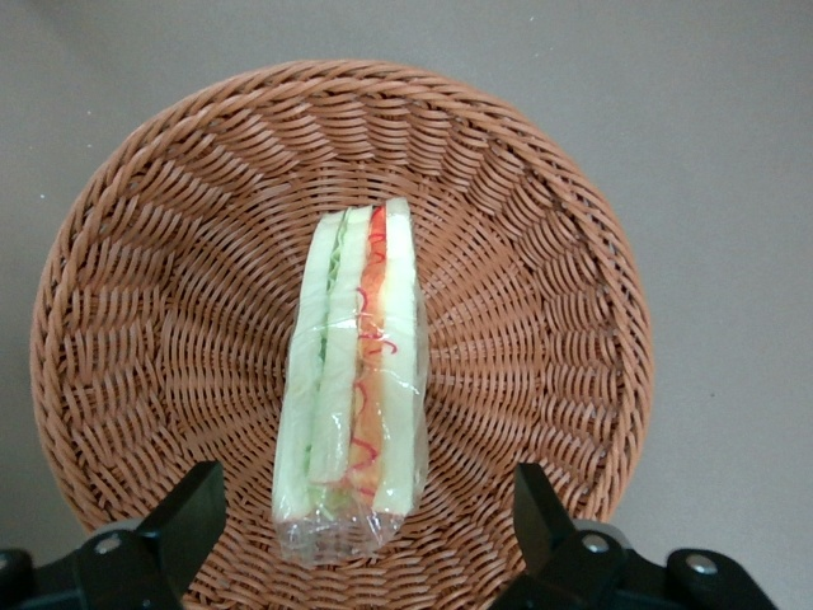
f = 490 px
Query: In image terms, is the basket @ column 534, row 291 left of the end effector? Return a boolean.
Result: False
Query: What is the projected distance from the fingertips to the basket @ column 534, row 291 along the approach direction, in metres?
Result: 0.117 metres
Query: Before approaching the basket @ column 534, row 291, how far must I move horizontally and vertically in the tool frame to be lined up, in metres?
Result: 0.081 metres right / 0.045 metres up
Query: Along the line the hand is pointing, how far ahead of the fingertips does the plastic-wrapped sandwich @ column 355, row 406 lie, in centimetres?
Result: 1.3 centimetres
